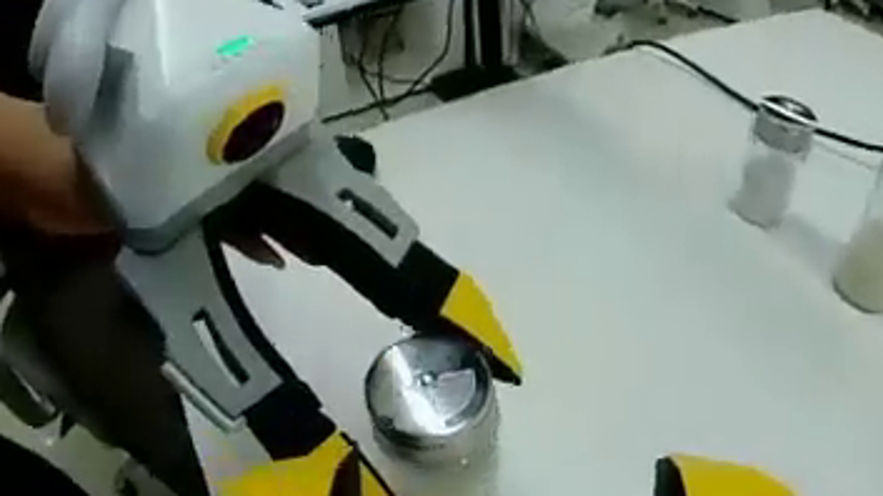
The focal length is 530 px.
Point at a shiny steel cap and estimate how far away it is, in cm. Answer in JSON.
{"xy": [431, 394], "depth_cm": 16.7}
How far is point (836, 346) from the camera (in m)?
0.275
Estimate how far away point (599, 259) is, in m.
0.339
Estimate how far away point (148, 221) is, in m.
0.119
